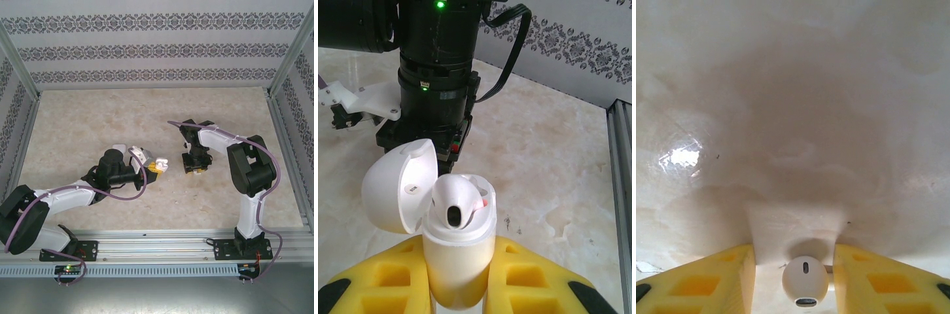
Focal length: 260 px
(1) Now find how far the open charging case located at x=455, y=278 is from the spot at pixel x=493, y=222.
Solution: Roughly 1.8 centimeters.
(2) What's the distance from my viewpoint to the open charging case located at x=455, y=278?
Solution: Roughly 6.7 centimeters.
(3) At what distance from the camera does the spot at pixel x=443, y=82 appear?
Solution: 18.8 centimeters from the camera.
